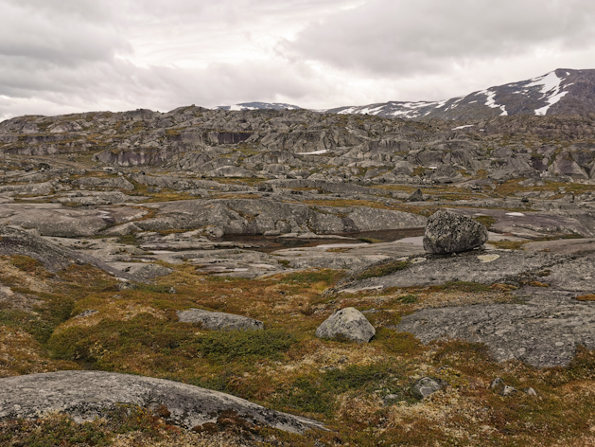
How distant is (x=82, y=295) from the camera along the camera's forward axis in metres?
44.2

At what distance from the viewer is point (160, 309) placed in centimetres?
3913

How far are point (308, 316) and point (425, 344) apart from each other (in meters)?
15.2

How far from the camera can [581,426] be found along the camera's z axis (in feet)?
62.0

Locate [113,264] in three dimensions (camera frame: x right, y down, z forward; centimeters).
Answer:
(-3545, 812, 7079)

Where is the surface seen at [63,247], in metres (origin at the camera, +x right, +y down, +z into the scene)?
(-37.07, 4.00, 58.52)

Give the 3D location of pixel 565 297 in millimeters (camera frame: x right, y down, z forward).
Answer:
(25601, 7191, 34696)

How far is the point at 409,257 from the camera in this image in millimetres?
56574

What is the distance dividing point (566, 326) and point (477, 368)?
318 inches

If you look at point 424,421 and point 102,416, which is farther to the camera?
point 424,421

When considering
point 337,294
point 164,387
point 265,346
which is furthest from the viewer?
point 337,294

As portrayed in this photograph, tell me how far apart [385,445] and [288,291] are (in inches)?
1426

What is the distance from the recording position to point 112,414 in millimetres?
16545

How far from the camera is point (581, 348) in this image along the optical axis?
24900mm

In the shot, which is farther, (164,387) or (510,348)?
(510,348)

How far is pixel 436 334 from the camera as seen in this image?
3106 cm

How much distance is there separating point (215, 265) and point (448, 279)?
47734mm

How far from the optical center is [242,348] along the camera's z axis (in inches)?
1226

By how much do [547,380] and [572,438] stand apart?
5776mm

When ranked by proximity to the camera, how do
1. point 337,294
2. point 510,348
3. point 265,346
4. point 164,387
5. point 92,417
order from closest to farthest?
point 92,417 → point 164,387 → point 510,348 → point 265,346 → point 337,294

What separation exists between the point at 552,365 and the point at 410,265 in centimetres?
2849

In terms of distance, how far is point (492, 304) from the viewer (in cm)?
3420

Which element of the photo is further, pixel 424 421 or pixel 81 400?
pixel 424 421
